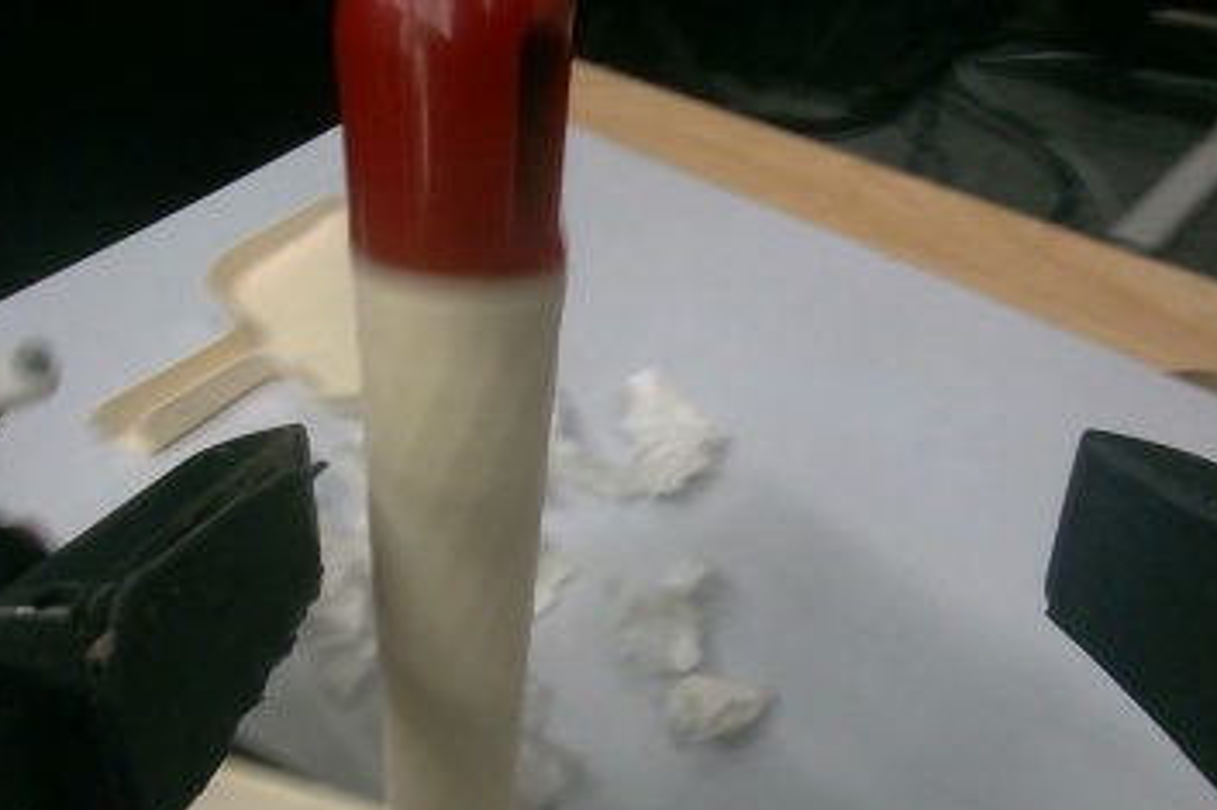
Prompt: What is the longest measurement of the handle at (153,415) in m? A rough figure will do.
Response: 0.08 m or so.

